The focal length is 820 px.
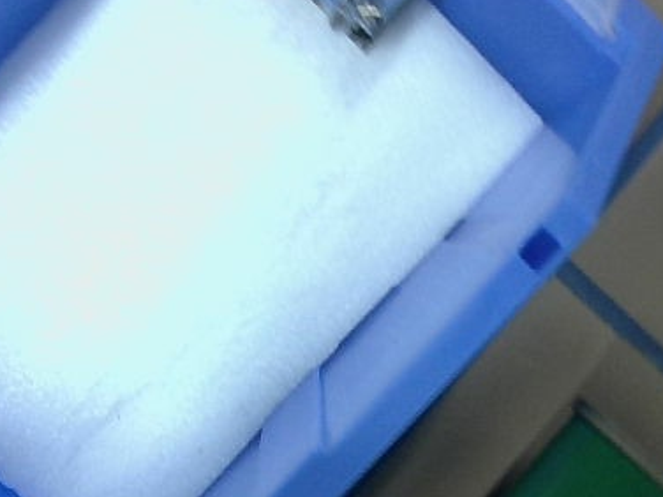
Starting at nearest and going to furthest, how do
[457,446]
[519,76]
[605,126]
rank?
[605,126]
[519,76]
[457,446]

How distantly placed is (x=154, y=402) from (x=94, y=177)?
9.3 centimetres

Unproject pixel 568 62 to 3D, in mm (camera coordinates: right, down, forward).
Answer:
(84, -66, 293)

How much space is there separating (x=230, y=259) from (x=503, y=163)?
11.7 centimetres

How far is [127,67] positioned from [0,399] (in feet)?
0.46

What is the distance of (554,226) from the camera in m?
0.25

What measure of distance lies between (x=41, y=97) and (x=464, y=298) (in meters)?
0.19

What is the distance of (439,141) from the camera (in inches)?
13.04

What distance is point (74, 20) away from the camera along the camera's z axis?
0.33 m

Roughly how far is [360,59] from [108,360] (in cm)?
15.7

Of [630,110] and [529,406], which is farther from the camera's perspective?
[529,406]

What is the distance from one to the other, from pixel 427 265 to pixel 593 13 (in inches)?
4.24

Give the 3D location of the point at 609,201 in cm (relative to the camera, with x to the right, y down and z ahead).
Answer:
(12.3, -2.1, 36.3)

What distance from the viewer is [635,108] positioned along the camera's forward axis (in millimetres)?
272

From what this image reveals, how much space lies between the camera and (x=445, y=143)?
1.087ft

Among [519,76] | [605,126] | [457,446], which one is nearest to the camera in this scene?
[605,126]

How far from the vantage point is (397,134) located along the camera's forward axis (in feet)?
1.08

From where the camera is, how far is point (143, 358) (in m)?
0.33

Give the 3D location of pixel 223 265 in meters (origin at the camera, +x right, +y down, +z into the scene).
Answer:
(-0.043, 0.007, 0.329)

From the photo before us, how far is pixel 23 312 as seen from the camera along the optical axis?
0.33m

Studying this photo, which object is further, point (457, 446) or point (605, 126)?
point (457, 446)

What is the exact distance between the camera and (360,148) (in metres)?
0.33
